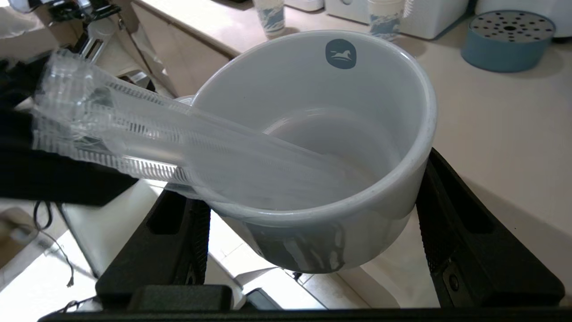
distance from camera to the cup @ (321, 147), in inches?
5.3 inches
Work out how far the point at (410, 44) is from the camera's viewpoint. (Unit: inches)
22.6 inches
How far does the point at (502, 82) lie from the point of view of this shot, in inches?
17.9 inches
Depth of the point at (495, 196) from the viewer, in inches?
13.1 inches
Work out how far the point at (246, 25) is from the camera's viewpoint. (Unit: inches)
31.0 inches
